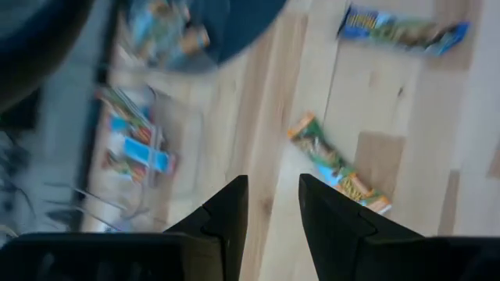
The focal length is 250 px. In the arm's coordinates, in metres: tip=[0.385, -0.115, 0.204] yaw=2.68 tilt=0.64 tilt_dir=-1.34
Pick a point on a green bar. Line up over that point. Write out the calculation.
Green bar: pixel (338, 163)
Where the gripper would land: (336, 180)
Gap right in the picture ≈ 0.005 m
Gap up in the picture ≈ 0.019 m
Picture right, in the arm's axes = (cos(yaw), sin(yaw)) = (cos(2.68), sin(2.68)) = (-0.895, 0.445)
Picture up, in the arm's axes = (-sin(yaw), cos(yaw)) = (-0.445, -0.895)
Move = gap right × picture right + gap up × picture up = 0.005 × (-0.895, 0.445) + 0.019 × (-0.445, -0.895) = (-0.013, -0.015) m
Target = tip + move = (0.385, -0.115) + (-0.013, -0.015) = (0.372, -0.130) m
Length of the move = √((-0.013)² + (-0.015)²) = 0.01985 m
Lined up before moving (within 0.02 m)? 0.01985 < 0.02, so yes
